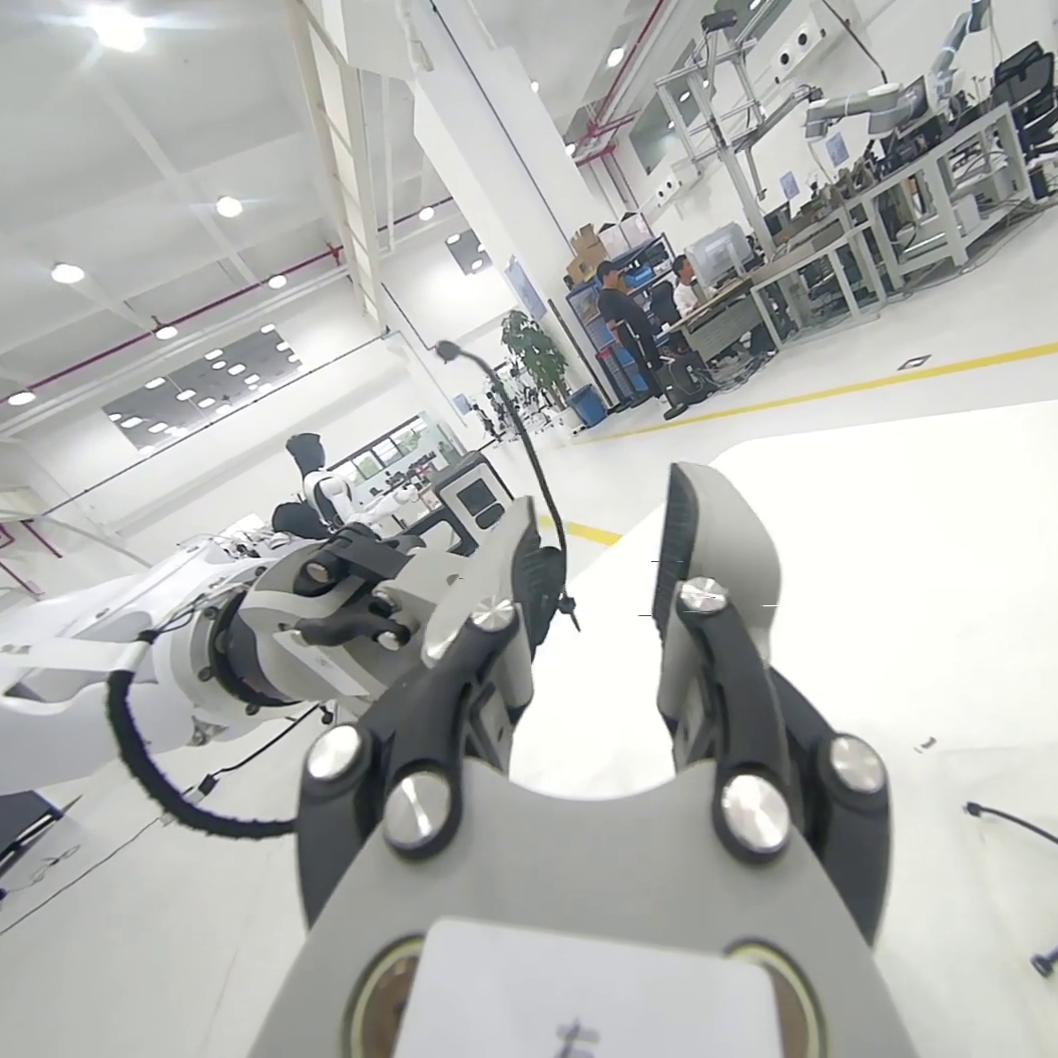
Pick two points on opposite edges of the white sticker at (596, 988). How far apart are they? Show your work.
True size ≈ 3.5 cm
Edge pixels: (414, 988), (771, 988)
Size in pixels = 771 − 414 = 357 px
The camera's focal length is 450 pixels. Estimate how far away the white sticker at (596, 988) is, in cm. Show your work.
Depth = focal length × true size / size in pixels = 450 × 3.5 / 357 = 4.4 cm
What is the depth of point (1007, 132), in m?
3.29
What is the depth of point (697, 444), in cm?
320.9
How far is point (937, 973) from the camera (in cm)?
17.3
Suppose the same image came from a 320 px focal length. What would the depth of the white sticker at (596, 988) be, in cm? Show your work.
Depth = focal length × true size / size in pixels = 320 × 3.5 / 357 = 3.1 cm
